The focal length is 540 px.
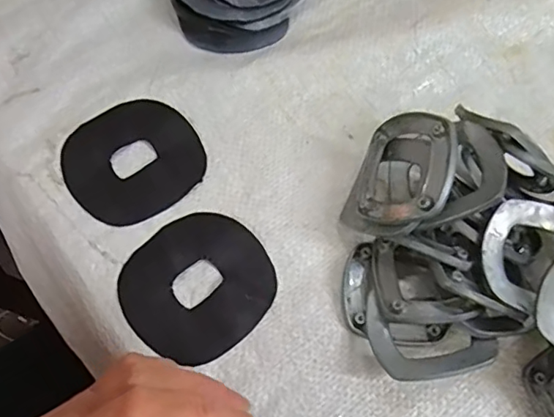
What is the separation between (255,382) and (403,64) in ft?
0.740

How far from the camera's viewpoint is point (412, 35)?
0.367 meters

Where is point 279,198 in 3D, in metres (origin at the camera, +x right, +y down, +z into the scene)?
(0.002, -0.006, 0.327)

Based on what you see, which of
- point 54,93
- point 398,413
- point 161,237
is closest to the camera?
point 398,413

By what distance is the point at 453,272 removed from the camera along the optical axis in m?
0.269

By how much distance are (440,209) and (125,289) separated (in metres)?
0.173

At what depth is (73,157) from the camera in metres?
0.328

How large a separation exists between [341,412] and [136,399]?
0.395ft

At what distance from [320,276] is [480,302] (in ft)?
0.283

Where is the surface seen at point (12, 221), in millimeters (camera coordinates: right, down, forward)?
(-163, 8, 331)

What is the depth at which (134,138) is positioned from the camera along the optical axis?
337 mm

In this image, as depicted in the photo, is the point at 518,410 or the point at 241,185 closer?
the point at 518,410

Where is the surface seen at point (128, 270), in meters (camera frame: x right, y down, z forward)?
(-0.083, 0.035, 0.301)

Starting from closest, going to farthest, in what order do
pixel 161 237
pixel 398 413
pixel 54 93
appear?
pixel 398 413 → pixel 161 237 → pixel 54 93

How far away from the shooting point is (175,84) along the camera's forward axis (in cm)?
35.5

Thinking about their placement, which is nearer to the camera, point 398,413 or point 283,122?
point 398,413

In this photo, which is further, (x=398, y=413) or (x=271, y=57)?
(x=271, y=57)

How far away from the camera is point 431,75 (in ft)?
1.190

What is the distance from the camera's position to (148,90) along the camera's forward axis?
350 millimetres

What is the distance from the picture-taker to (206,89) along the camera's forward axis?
0.356 metres

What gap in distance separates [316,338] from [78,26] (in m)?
0.265

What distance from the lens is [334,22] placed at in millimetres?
382

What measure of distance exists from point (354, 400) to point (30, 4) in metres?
0.339
